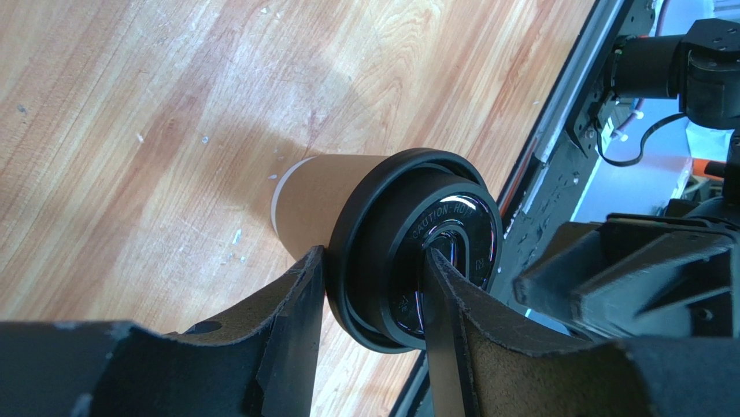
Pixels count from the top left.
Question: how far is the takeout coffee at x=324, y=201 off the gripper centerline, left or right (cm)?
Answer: Best guess: 2.0 centimeters left.

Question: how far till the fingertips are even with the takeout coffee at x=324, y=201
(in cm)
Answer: The takeout coffee at x=324, y=201 is 2.0 centimeters ahead.

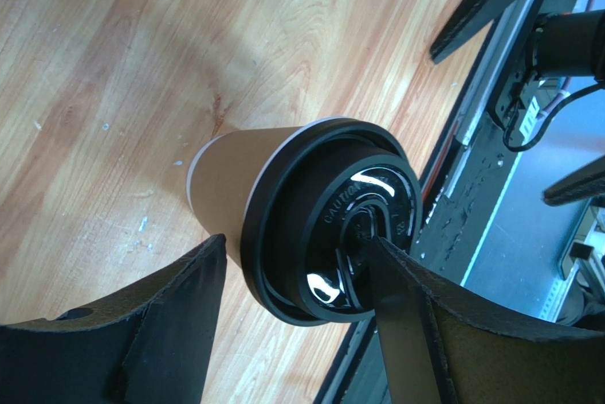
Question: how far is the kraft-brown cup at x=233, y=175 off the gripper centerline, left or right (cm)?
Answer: Best guess: 2.7 centimeters left.

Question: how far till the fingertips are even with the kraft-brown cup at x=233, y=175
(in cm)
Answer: The kraft-brown cup at x=233, y=175 is 2.6 centimeters ahead.

